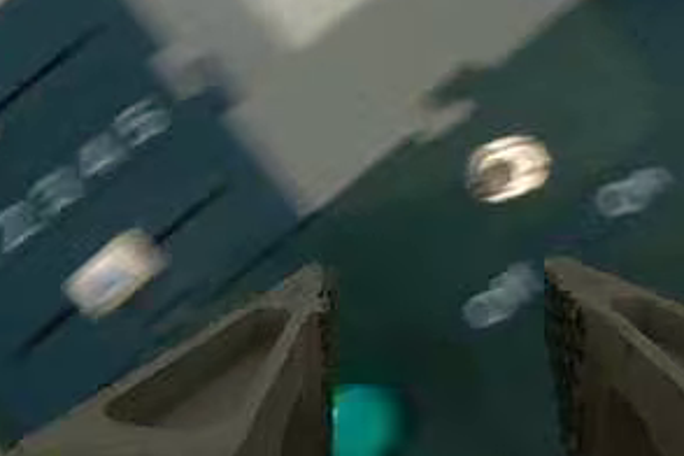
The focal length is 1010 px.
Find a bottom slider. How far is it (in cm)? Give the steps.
Position in the image: (115, 271)
Endpoints: (76, 305), (151, 243)
Size in the image = √((151 - 76)² + (305 - 243)²) = 97 px
Physical size ≈ 2.6 cm
Depth = focal length · physical size / size in the image = 1010 · 2.6 / 97 = 27.1 cm
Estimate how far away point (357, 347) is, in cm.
27.7
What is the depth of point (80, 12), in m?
0.279
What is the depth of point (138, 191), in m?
0.278
